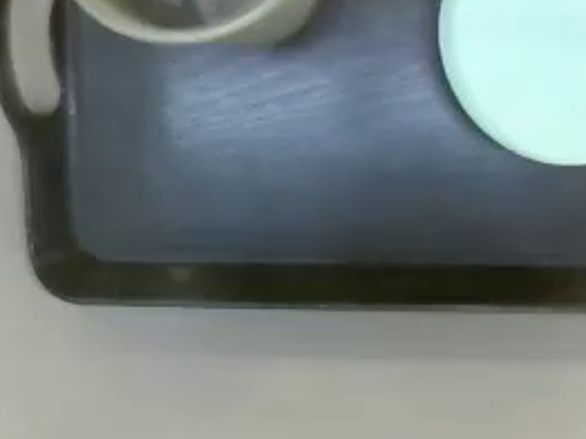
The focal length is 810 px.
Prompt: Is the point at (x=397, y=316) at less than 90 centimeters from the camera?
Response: Yep.

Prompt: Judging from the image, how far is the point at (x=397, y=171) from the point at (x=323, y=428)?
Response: 14.7 centimeters.

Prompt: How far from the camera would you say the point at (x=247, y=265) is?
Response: 42.8 centimeters.

